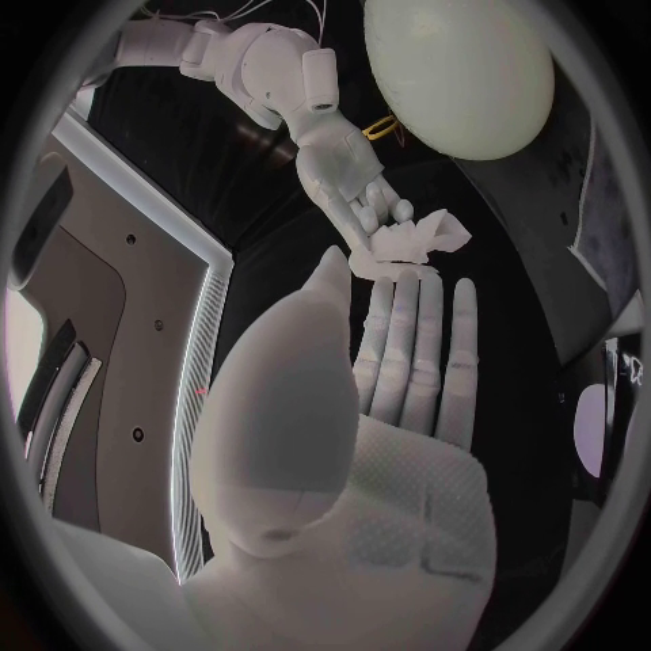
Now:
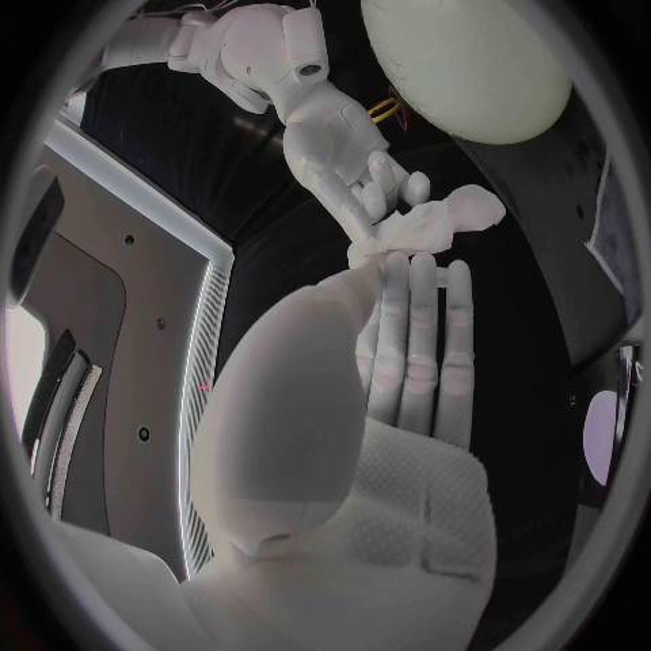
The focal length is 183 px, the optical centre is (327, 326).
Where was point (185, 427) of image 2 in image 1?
[179, 431]
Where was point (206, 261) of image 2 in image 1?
[206, 265]
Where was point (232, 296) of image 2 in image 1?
[231, 301]
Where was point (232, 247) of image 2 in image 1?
[232, 253]
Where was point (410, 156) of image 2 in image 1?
[407, 170]
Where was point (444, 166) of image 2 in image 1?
[439, 180]
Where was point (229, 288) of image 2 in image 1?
[228, 293]
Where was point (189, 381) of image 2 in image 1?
[185, 384]
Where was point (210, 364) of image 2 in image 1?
[206, 369]
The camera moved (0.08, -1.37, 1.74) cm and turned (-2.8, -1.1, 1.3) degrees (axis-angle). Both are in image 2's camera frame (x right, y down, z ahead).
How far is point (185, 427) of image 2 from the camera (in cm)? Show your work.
In image 1: (179, 431)
Lens distortion: too large to triangulate
Depth ≈ 96.0 cm
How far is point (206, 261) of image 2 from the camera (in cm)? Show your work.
In image 1: (206, 265)
Lens distortion: too large to triangulate
Depth ≈ 127.5 cm
